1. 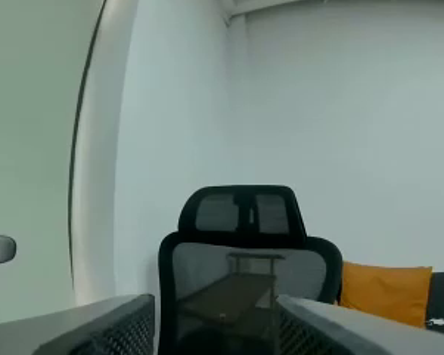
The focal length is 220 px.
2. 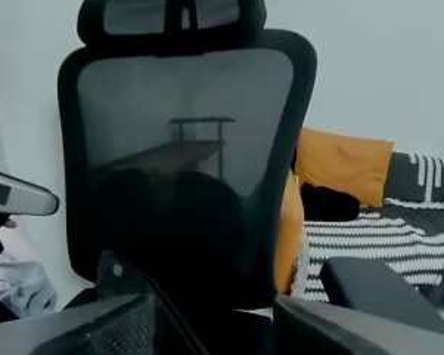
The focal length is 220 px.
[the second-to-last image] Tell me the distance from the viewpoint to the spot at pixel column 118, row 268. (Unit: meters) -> 0.64
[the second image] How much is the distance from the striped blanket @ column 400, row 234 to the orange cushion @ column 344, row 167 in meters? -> 0.44
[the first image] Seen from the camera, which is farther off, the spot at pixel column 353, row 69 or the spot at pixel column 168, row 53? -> spot at pixel column 353, row 69
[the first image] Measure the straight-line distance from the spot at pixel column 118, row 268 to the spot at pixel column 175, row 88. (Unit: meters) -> 0.80
